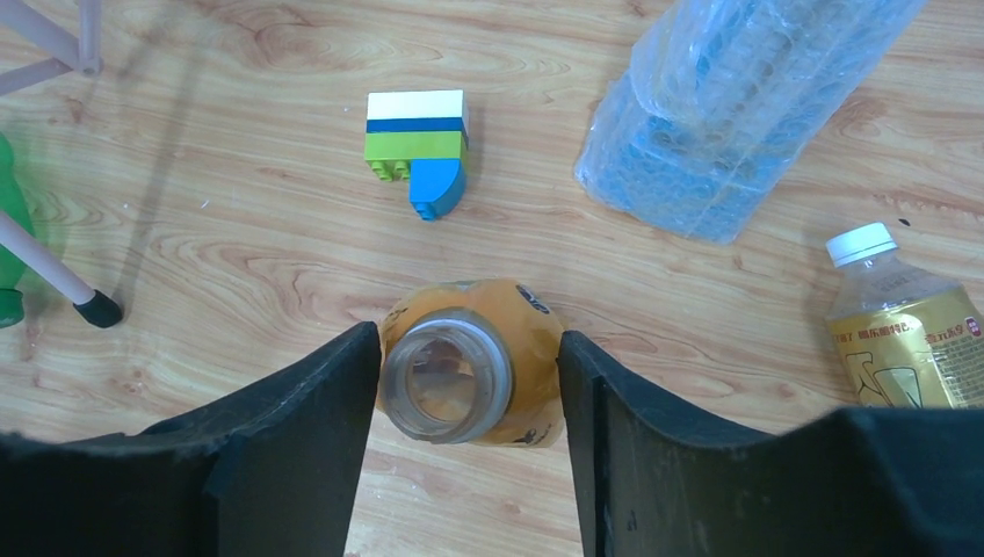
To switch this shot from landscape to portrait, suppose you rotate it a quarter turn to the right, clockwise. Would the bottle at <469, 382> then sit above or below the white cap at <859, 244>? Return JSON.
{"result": "above"}

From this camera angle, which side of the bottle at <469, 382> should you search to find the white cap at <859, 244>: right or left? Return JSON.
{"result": "right"}

